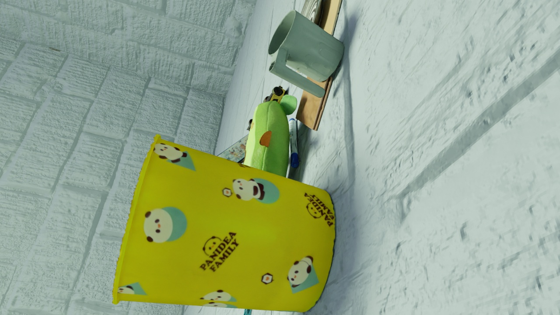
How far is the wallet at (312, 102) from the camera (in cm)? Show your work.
Opposite edges: (330, 77), (314, 130)
True size across the line of sight ~ 10.4 cm
Size in the image = sqrt((330 - 314)**2 + (130 - 77)**2) = 55 px
Focal length ~ 400 px
Depth = focal length * true size / size in the image = 400 * 10.4 / 55 = 75.6 cm
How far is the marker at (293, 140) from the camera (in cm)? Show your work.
Opposite edges: (292, 118), (295, 168)
True size across the line of sight ~ 10.3 cm
Size in the image = sqrt((295 - 292)**2 + (168 - 118)**2) = 50 px
Depth = focal length * true size / size in the image = 400 * 10.3 / 50 = 82.4 cm
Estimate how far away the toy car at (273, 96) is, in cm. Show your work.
Opposite edges: (283, 88), (246, 129)
True size across the line of sight ~ 14.1 cm
Size in the image = sqrt((283 - 246)**2 + (129 - 88)**2) = 55 px
Depth = focal length * true size / size in the image = 400 * 14.1 / 55 = 102.5 cm
